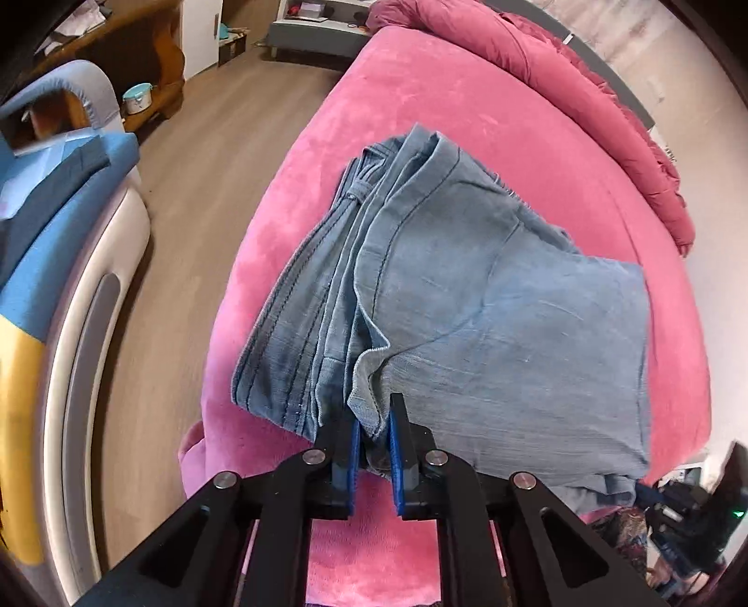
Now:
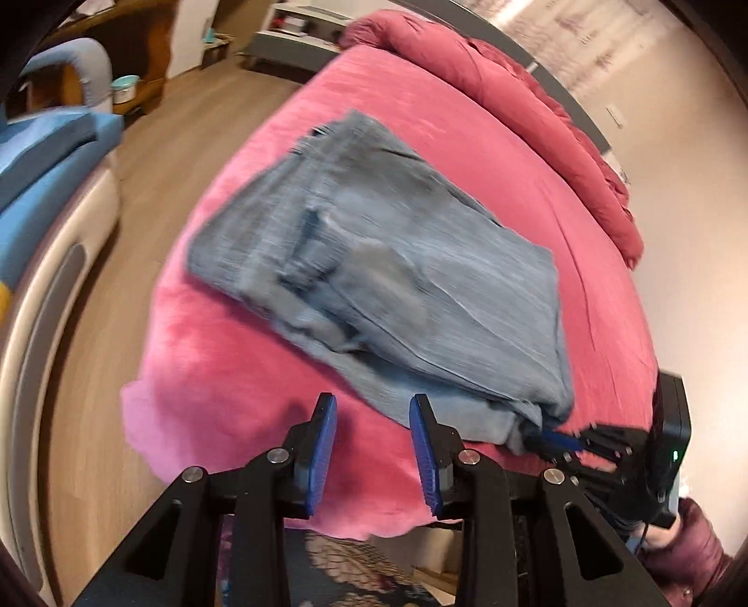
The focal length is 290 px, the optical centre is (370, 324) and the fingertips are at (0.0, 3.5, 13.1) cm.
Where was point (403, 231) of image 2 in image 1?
[475, 291]
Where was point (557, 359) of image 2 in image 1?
[637, 413]
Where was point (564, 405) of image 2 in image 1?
[641, 467]
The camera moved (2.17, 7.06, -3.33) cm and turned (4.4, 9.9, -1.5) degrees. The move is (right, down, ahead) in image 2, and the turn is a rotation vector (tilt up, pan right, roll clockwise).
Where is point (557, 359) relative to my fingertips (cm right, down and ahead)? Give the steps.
In image 1: (637, 413)
Lens distortion: too large to triangulate
Estimated depth ≈ 23.1 cm
Right of the camera ≈ 17.7 cm
Down from the camera ≈ 3.3 cm
From the fingertips = (right, down, depth) - fingertips = (17.7, 3.3, 23.1) - (0.0, 3.5, 13.1) = (17.7, -0.2, 10.0) cm
Between the fingers? no
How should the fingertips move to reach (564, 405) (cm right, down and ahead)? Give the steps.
In image 1: (641, 467)
Lens distortion: too large to triangulate
Estimated depth ≈ 21.5 cm
Right of the camera ≈ 17.9 cm
Down from the camera ≈ 7.4 cm
From the fingertips = (right, down, depth) - fingertips = (17.9, 7.4, 21.5) - (0.0, 3.5, 13.1) = (17.9, 3.9, 8.4) cm
Between the fingers? no
